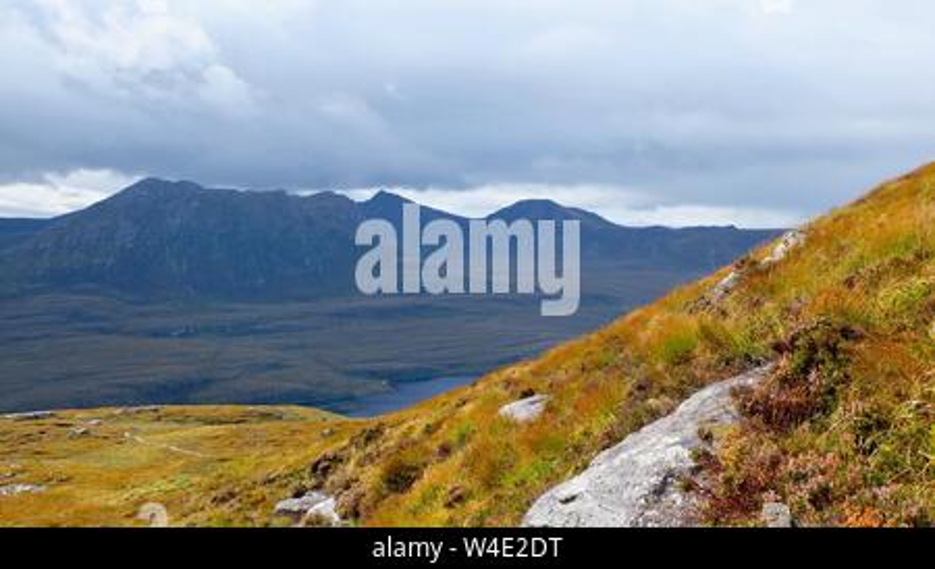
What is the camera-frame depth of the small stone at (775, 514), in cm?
914.8
